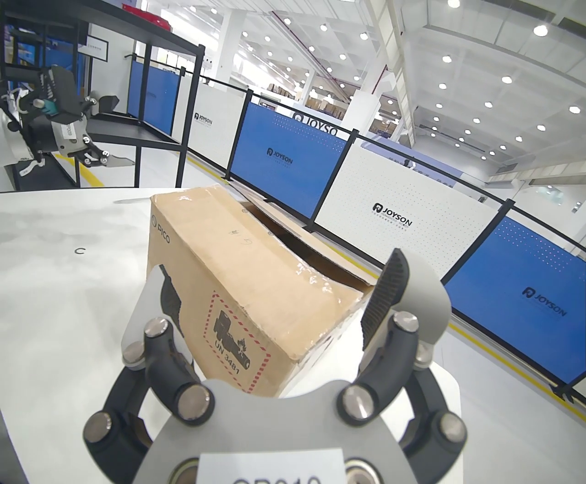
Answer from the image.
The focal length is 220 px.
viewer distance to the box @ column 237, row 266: 25.8 centimeters
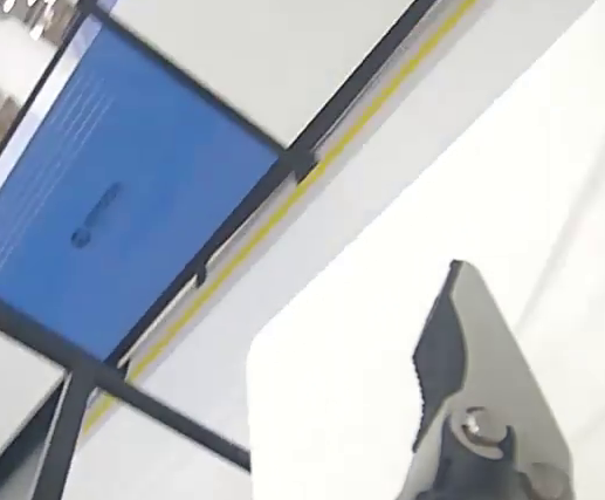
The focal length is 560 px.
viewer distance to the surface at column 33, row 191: 233.2 centimeters
